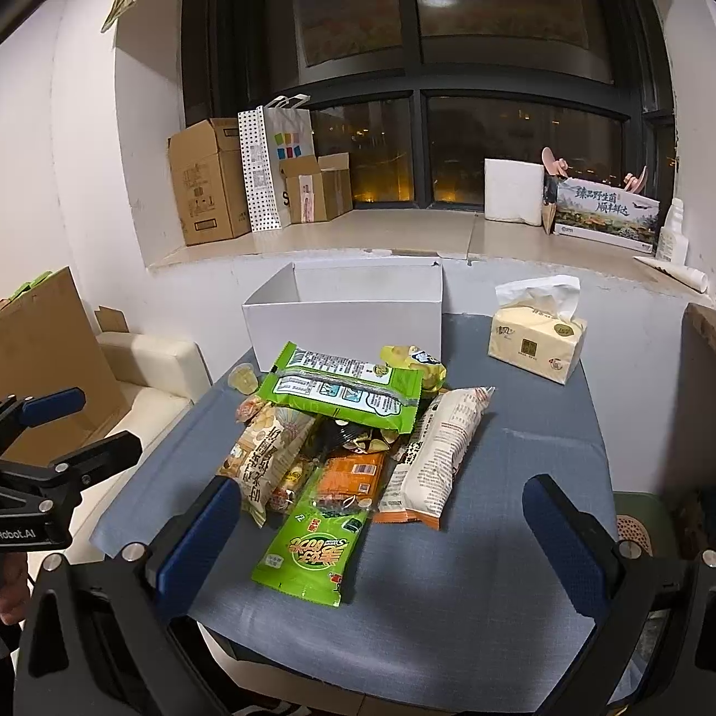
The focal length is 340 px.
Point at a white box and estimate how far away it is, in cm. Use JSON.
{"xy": [350, 307], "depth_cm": 43.4}
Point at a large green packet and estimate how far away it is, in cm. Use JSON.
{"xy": [343, 389], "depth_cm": 32.0}
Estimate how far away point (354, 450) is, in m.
0.343
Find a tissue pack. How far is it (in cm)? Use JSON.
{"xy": [542, 344], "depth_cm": 43.7}
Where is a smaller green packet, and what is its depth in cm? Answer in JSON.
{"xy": [303, 563], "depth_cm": 24.8}
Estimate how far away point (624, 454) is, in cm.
69.5
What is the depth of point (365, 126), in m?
0.912
